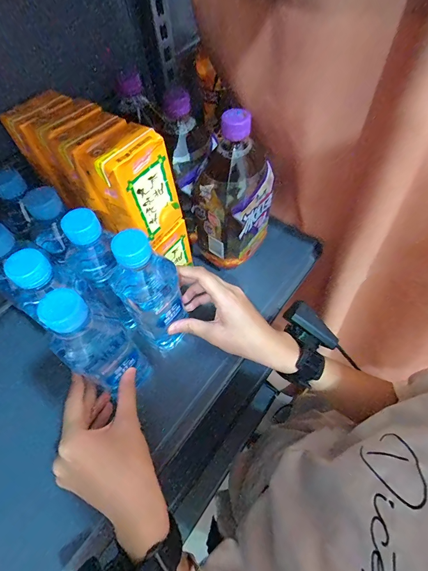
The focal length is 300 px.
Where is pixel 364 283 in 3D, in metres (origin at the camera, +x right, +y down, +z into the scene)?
(0.277, -0.003, 0.551)

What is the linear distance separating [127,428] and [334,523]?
184mm

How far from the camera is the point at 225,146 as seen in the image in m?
0.318

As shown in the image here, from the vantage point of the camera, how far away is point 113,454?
257 millimetres

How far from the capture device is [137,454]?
0.876 feet

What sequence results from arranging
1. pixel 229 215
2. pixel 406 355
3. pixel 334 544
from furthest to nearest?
pixel 406 355
pixel 229 215
pixel 334 544

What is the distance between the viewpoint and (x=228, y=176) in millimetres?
323

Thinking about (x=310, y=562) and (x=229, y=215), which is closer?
(x=310, y=562)

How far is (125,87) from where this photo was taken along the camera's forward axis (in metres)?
0.378

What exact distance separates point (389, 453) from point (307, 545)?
96 millimetres

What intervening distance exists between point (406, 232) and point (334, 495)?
1.210 feet

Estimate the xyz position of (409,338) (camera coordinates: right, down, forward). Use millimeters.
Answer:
(365, 99, 559)

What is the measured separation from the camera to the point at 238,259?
1.353ft

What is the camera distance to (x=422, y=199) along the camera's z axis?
15.12 inches

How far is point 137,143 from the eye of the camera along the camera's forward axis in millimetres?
265

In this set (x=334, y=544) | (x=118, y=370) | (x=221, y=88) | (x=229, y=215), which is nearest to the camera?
(x=334, y=544)

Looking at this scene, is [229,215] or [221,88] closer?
[229,215]

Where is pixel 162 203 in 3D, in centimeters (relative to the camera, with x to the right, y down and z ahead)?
(-5.5, -8.8, 32.3)

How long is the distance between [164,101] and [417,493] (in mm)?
491

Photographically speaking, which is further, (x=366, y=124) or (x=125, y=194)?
(x=366, y=124)

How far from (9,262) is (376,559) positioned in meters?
0.342

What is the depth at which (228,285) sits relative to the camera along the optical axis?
34.0 cm

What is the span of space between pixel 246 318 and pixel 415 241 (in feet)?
0.997
